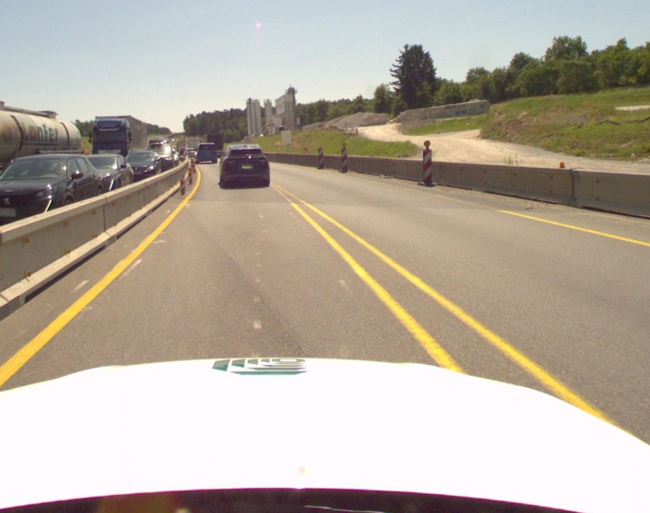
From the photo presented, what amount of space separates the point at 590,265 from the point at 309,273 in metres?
3.27

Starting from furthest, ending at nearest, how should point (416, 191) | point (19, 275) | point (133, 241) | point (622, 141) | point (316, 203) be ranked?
point (622, 141), point (416, 191), point (316, 203), point (133, 241), point (19, 275)

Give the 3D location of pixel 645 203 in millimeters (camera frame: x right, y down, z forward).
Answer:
(5720, -1038, 11225)

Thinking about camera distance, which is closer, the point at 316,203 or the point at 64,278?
the point at 64,278

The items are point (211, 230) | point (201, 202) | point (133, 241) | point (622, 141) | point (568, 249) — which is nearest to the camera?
point (568, 249)

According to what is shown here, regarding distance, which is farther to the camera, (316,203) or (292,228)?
(316,203)

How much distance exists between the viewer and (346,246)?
864cm

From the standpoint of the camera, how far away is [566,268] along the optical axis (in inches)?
279

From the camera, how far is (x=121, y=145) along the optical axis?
37987mm

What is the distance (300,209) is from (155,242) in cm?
487

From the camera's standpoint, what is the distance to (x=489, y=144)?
157ft

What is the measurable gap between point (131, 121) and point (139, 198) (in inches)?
1207

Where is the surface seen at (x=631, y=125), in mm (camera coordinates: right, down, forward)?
(18963, -8304, 37684)

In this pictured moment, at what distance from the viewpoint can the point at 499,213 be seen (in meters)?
12.0

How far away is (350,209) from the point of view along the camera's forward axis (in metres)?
13.5

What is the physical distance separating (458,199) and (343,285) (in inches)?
374

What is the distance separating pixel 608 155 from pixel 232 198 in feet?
89.6

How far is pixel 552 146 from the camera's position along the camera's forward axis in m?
41.7

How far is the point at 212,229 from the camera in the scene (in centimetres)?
1069

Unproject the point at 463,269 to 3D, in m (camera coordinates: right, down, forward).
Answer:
(1.58, 0.11, 7.18)

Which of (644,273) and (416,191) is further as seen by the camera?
(416,191)

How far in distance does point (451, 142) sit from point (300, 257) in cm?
4568

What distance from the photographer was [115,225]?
32.5ft
